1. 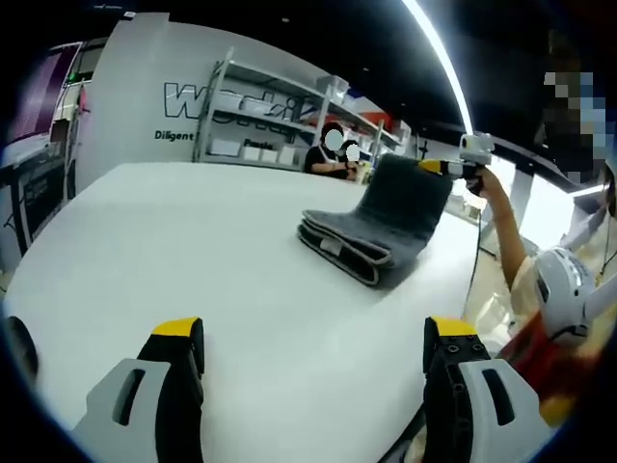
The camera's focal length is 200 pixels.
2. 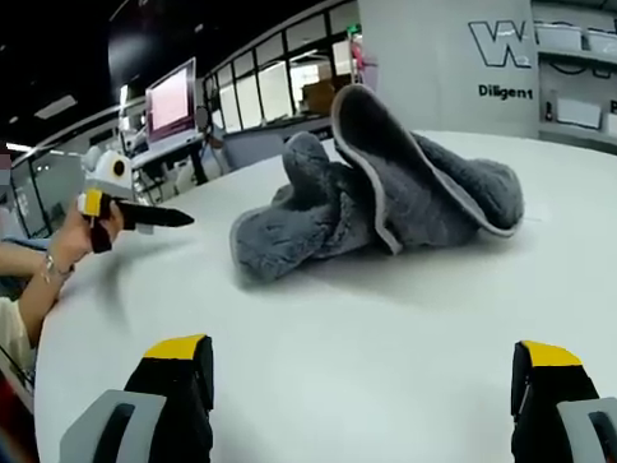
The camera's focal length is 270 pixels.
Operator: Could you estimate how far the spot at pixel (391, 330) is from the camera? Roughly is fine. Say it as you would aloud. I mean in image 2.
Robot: Seventeen centimetres.
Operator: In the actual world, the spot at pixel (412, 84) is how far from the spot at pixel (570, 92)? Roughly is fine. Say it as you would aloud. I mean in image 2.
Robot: One hundred fifty-one centimetres.
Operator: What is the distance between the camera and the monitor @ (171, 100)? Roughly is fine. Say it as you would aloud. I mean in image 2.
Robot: Seventy-four centimetres.
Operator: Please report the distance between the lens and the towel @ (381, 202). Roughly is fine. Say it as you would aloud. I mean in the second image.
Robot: Eighteen centimetres.
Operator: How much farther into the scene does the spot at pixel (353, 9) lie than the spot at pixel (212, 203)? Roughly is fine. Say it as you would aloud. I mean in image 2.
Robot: Two hundred eleven centimetres.
